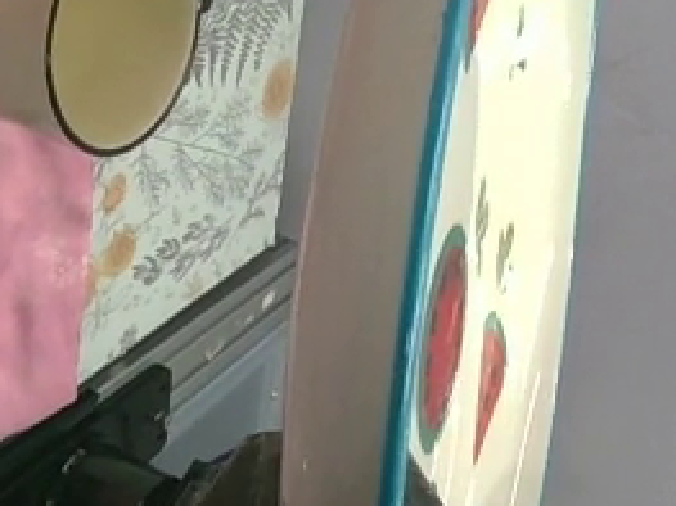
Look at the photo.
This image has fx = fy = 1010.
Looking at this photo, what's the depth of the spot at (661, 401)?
0.703 metres
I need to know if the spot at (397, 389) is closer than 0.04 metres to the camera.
No
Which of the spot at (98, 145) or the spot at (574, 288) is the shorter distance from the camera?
The spot at (98, 145)
